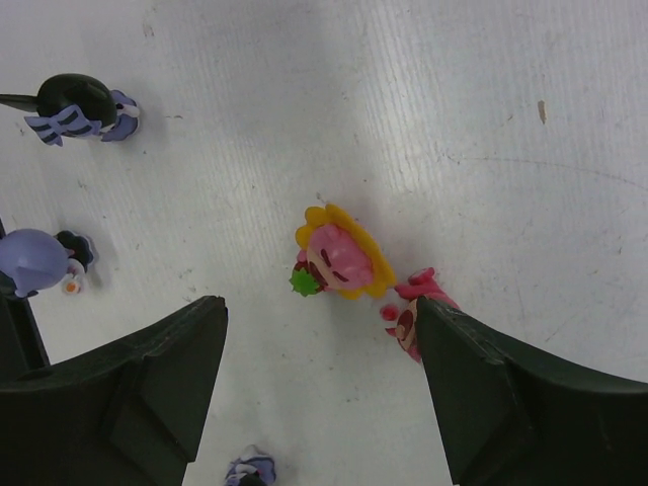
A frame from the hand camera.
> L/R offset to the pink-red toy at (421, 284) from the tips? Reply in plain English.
The lateral shift required before the jaws line up with the pink-red toy at (421, 284) is 6 centimetres to the right.
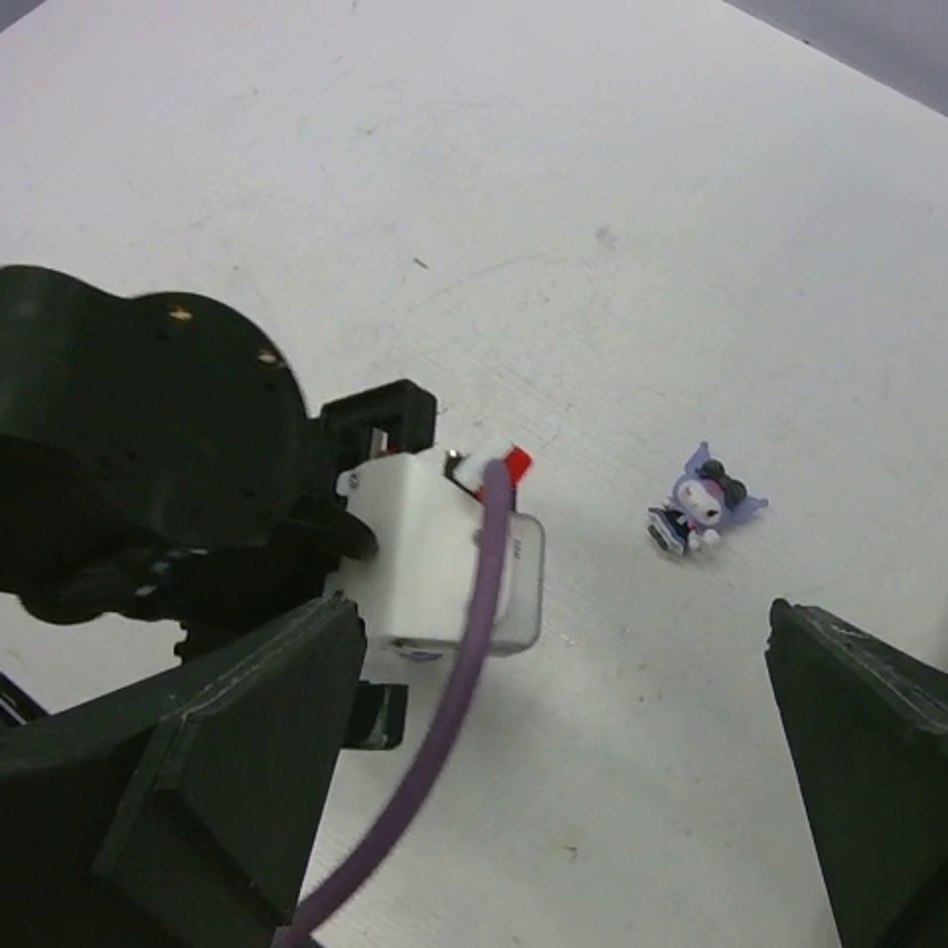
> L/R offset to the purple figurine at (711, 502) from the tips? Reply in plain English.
The lateral shift required before the jaws line up with the purple figurine at (711, 502) is 9 centimetres to the right.
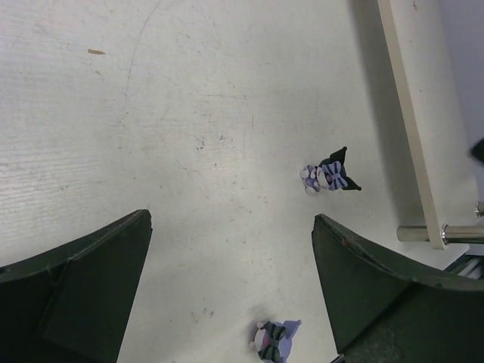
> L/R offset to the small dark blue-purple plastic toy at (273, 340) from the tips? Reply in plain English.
The lateral shift required before the jaws line up with the small dark blue-purple plastic toy at (273, 340) is 3 centimetres to the right.
